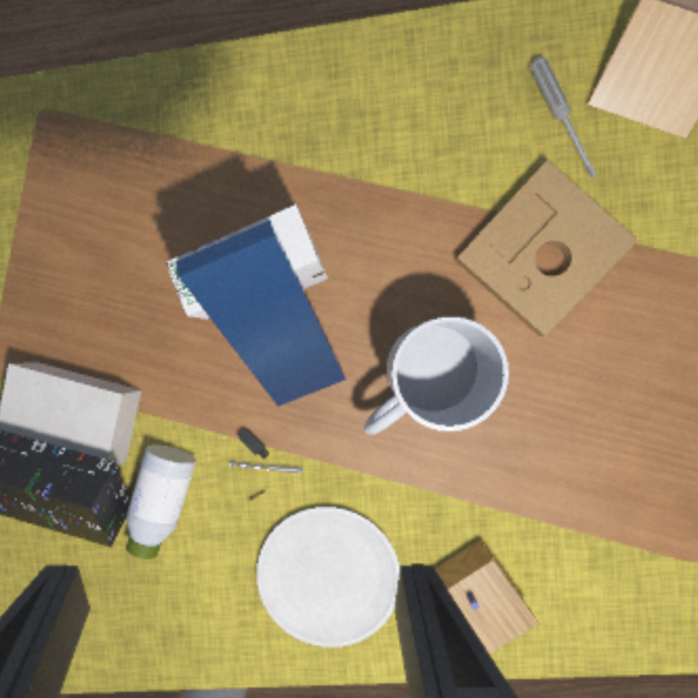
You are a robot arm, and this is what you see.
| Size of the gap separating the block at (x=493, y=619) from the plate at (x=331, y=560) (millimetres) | 31 mm |
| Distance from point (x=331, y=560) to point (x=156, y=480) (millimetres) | 176 mm |
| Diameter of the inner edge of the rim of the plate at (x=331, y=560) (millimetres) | 124 mm |
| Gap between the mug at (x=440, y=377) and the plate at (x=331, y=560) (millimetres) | 87 mm |
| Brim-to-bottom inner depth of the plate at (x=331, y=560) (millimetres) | 8 mm |
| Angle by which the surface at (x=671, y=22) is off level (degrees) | 25° |
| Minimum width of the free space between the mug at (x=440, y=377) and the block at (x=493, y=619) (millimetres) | 120 mm |
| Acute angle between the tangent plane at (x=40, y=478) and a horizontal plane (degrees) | 42° |
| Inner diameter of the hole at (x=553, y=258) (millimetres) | 29 mm |
